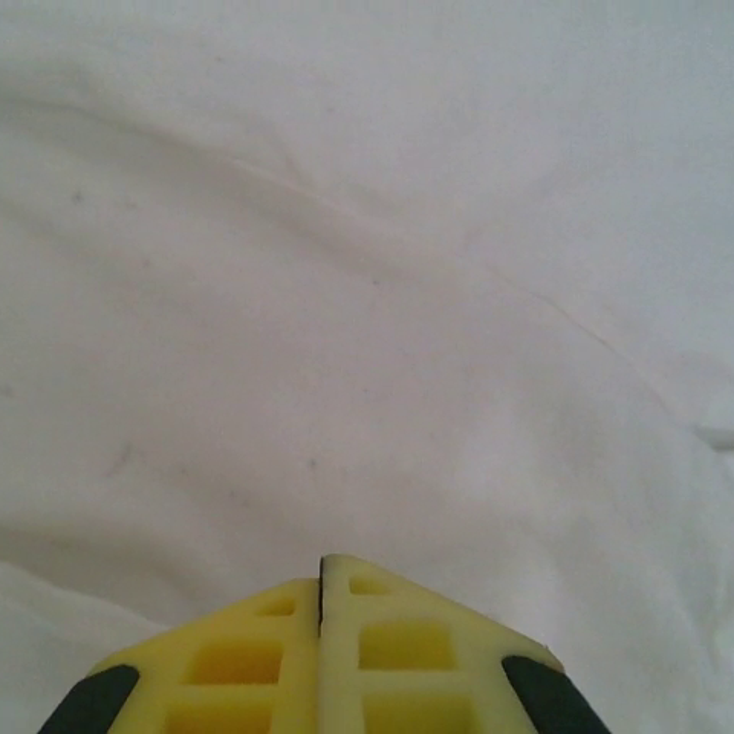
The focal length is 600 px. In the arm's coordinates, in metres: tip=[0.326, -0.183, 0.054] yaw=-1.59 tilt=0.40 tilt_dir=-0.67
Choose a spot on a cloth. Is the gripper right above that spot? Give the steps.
Cloth: pixel (291, 306)
Going straight down, the gripper lands at: (275, 498)
Offset right in the image ≈ 0.004 m
Offset up in the image ≈ 0.042 m
Image right, in the arm's axes = (cos(yaw), sin(yaw)) = (cos(-1.59), sin(-1.59)) = (-0.019, -1.000)
Image up, in the arm's axes = (-sin(yaw), cos(yaw)) = (1.000, -0.019)
Move = offset right × image right + offset up × image up = 0.004 × (-0.019, -1.000) + 0.042 × (1.000, -0.019) = (0.042, -0.005) m
Goal = tip + move = (0.326, -0.183) + (0.042, -0.005) = (0.368, -0.188) m
Distance to move = √(0.042² + (-0.005)²) = 0.042 m
Lined up (within 0.02 m)? 0.042 ≥ 0.02, so no
